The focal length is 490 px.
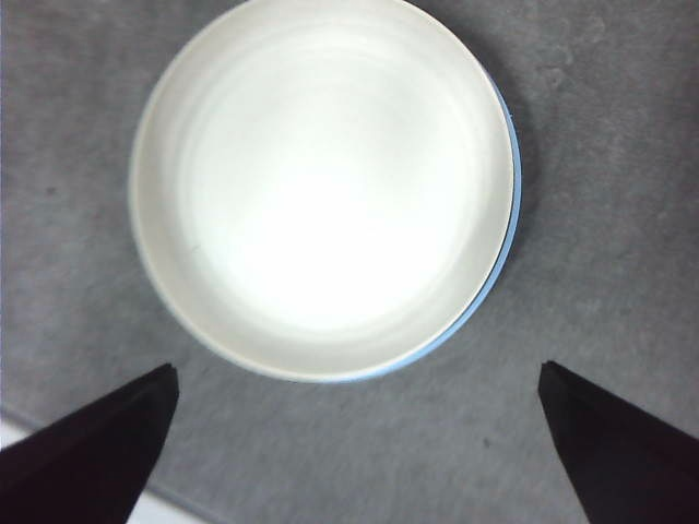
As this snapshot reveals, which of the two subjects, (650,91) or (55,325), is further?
(55,325)

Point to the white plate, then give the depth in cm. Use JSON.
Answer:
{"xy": [322, 180], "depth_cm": 28.2}

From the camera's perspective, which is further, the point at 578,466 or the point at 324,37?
the point at 324,37

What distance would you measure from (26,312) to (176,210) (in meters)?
0.143

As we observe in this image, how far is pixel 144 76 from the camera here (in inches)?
12.55

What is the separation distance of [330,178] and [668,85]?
177 millimetres

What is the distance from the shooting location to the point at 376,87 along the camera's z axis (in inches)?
10.94

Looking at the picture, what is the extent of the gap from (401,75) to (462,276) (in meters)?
0.115

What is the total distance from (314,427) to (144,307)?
133 millimetres

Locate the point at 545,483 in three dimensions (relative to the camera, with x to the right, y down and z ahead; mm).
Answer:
(96, 114, 253)

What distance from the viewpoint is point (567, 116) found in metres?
0.254

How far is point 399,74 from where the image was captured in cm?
27.0

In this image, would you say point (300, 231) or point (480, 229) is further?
point (300, 231)

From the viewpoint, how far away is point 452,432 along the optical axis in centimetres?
26.6

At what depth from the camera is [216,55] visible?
28.7 centimetres

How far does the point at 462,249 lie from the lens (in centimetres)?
26.2

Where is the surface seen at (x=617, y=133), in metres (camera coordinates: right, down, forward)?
(0.130, -0.063, 0.247)

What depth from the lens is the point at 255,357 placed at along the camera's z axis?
27.1cm

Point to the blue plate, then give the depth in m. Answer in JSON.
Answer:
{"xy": [512, 164], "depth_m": 0.239}
